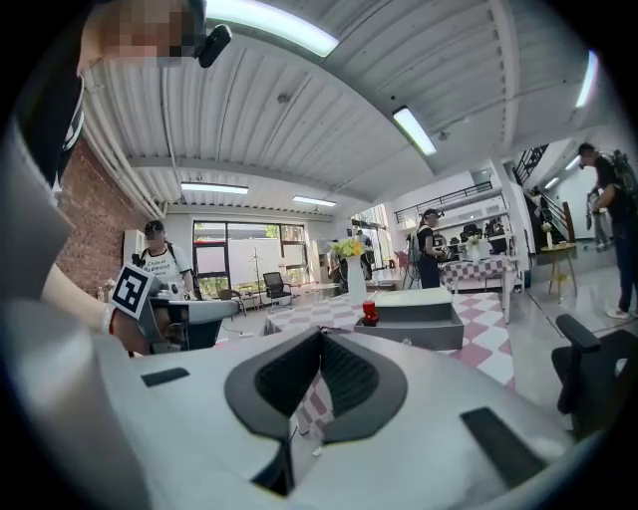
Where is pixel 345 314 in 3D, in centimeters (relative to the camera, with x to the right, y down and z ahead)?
(10.8, 26.0, 58.9)

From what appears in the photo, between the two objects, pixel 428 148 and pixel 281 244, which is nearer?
pixel 428 148

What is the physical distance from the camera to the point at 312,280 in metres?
4.753

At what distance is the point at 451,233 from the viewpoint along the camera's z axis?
5.387m

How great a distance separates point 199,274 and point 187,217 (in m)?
1.594

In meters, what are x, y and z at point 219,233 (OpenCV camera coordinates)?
(-2.881, -0.516, 3.903)

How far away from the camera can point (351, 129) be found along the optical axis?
6.192ft

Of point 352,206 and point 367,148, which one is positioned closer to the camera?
point 367,148

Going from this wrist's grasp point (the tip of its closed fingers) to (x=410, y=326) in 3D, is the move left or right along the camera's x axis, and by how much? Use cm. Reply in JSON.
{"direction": "right", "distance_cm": 26.6}

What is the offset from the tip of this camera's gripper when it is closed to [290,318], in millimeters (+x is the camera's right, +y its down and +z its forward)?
(-116, 236, 506)

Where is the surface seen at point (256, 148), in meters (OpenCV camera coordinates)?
(-0.998, -1.642, 2.040)

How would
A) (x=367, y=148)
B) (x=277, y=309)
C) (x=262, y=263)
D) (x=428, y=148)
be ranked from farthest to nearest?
(x=262, y=263) > (x=277, y=309) > (x=367, y=148) > (x=428, y=148)

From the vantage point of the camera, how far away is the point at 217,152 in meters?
1.876

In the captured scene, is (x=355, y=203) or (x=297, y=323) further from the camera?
(x=355, y=203)

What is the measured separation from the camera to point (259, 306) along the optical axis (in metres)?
3.906

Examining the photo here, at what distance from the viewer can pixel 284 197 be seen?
3898 millimetres

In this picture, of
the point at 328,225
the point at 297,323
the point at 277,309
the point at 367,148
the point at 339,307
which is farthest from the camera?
the point at 328,225

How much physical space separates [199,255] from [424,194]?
9.326 metres

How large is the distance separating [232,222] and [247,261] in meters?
1.253

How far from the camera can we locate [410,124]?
1.355 m

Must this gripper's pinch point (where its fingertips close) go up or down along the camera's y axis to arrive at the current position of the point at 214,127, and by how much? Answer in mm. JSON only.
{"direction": "up", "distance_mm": 1714}

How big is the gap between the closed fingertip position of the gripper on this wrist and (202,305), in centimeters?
17.0

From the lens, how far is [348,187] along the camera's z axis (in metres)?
3.754

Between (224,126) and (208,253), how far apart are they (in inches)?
133.99

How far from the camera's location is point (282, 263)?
14.923 ft

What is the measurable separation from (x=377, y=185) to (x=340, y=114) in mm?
2453

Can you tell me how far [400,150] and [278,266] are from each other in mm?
4109
